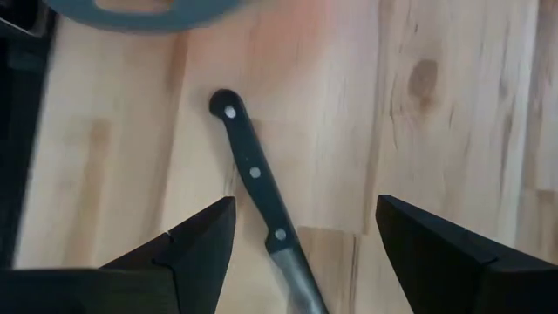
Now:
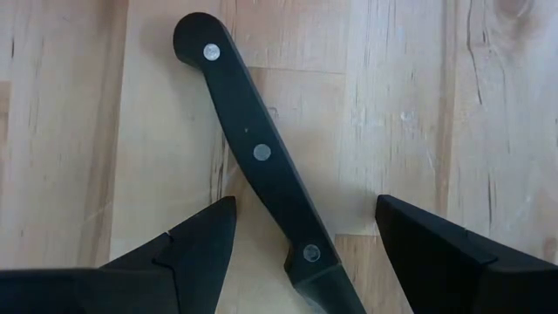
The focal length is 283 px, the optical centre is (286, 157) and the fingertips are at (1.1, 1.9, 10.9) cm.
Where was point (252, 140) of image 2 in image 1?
[250, 165]
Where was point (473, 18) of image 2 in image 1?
[395, 97]
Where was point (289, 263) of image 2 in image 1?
[267, 240]
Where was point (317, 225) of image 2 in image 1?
[285, 218]
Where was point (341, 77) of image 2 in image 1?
[308, 129]
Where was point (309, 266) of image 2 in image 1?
[278, 242]
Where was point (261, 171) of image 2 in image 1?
[254, 183]
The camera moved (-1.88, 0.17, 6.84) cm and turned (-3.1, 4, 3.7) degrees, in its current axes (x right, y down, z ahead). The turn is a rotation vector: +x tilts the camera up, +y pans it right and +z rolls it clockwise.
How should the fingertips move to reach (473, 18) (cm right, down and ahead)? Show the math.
In image 1: (395, 97)
Lens distortion: small
Corrected for the turn = (395, 97) rotated by (3.1, -4, -3.7) degrees = (370, 76)
Shift in x = 370 - 473 = -103 px
Pixels from centre = 370 - 286 = 84 px
Depth = (focal length * move right - pixels from centre * move ahead) / shift = (283 * (-1.88) - 84 * 6.84) / (-103) = (-532.04 - 574.56) / (-103) = -1106.6 / (-103) = 10.7 cm
Right of the camera ~ 7.2 cm
Down from the camera ~ -5.3 cm
Offset = (right, down, depth) - fingertips = (7.2, -5.3, 10.7) - (1.1, 1.9, 10.9) = (6.1, -7.2, -0.2) cm
Would closing now pinch that exact spot? no
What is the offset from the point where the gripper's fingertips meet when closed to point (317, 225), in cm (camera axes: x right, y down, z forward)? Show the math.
In image 1: (285, 218)
Lens distortion: small
Corrected for the turn = (285, 218) rotated by (3.1, -4, -3.7) degrees = (269, 203)
Shift in x = 269 - 317 = -48 px
Pixels from centre = 269 - 286 = -17 px
Depth = (focal length * move right - pixels from centre * move ahead) / shift = (283 * (-1.88) - (-17) * 6.84) / (-48) = (-532.04 - (-116.28)) / (-48) = -415.76 / (-48) = 8.7 cm
Right of the camera = (x - centre x) * depth / focal length = (317 - 286) * 8.7 / 283 = 1.0 cm
Down from the camera = (y - centre y) * depth / focal length = (225 - 157) * 8.7 / 283 = 2.1 cm
Offset = (right, down, depth) - fingertips = (1.0, 2.1, 8.7) - (1.1, 1.9, 10.9) = (-0.1, 0.2, -2.2) cm
Would closing now pinch that exact spot? yes
